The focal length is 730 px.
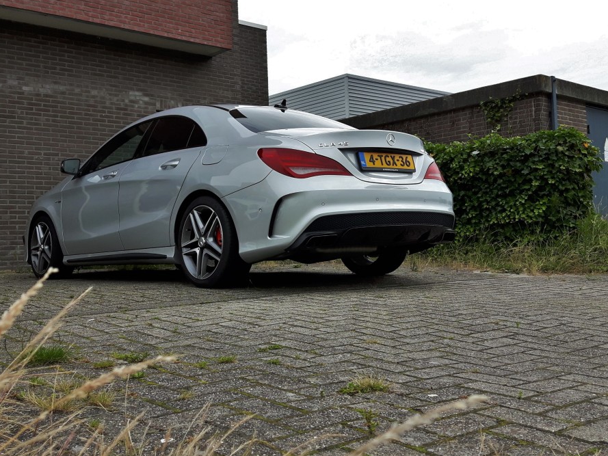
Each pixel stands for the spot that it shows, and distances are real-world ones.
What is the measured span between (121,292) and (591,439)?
4.53 m

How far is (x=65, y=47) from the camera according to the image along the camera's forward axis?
442 inches

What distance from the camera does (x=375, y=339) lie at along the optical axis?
3892 mm

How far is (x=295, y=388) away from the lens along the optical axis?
9.48 feet

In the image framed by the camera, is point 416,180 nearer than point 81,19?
Yes

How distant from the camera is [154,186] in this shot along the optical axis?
263 inches

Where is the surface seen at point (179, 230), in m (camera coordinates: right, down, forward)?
(-1.10, 0.02, 6.41)

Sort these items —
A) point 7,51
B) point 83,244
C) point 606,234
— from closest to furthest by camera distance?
point 83,244
point 606,234
point 7,51

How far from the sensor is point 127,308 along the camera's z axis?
5066 millimetres

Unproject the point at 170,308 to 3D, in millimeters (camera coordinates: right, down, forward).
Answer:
(-921, 556, 5018)

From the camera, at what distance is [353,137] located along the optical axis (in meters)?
5.86

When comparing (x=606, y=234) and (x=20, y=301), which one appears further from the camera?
(x=606, y=234)

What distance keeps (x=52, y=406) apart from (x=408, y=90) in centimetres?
2773

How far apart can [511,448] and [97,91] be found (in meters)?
10.6

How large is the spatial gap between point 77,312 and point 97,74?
24.9 ft

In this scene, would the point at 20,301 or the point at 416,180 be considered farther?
the point at 416,180

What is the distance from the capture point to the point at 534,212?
30.2 ft

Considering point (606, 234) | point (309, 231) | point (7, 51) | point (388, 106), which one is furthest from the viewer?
point (388, 106)

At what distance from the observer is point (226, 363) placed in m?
3.33

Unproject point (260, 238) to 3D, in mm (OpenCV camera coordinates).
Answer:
(-341, 79, 5654)

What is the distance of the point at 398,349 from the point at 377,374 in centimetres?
56

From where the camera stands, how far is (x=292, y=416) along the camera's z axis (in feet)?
8.27

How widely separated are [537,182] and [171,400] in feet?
24.2
